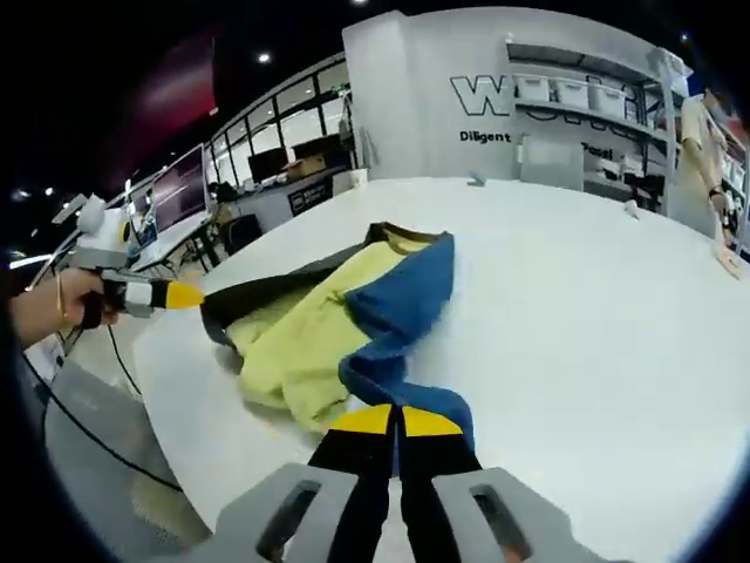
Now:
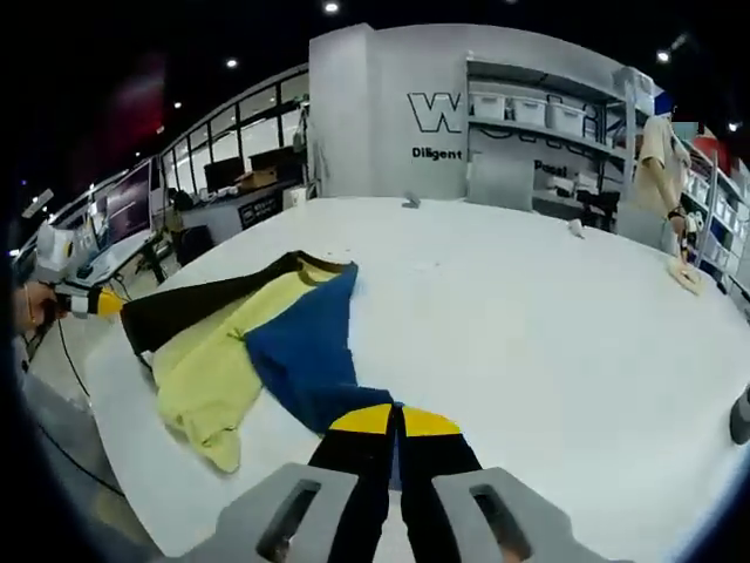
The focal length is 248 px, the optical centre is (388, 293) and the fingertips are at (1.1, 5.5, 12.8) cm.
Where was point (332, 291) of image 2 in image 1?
[430, 256]
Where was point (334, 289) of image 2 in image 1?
[432, 254]
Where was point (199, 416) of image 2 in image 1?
[303, 389]
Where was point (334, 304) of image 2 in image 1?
[435, 267]
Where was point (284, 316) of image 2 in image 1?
[383, 279]
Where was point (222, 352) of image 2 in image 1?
[320, 317]
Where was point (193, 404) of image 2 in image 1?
[290, 377]
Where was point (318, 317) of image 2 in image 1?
[418, 280]
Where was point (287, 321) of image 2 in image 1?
[387, 285]
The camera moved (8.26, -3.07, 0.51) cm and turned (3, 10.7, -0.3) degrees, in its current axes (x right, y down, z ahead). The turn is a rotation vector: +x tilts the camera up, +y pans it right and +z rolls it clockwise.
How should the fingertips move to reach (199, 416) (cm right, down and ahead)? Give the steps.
In image 1: (303, 389)
Lens distortion: too large to triangulate
Estimated depth ≈ 19.0 cm
Right of the camera ≈ -21.1 cm
Down from the camera ≈ 13.7 cm
From the fingertips = (right, down, depth) - fingertips = (-21.1, 13.7, 19.0) - (1.1, 5.5, 12.8) = (-22.2, 8.2, 6.2) cm
Is that point where the fingertips would close? no
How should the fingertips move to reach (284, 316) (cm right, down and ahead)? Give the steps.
In image 1: (383, 279)
Lens distortion: too large to triangulate
Estimated depth ≈ 32.0 cm
Right of the camera ≈ -14.4 cm
Down from the camera ≈ 3.1 cm
From the fingertips = (right, down, depth) - fingertips = (-14.4, 3.1, 32.0) - (1.1, 5.5, 12.8) = (-15.5, -2.4, 19.2) cm
Is that point where the fingertips would close? no
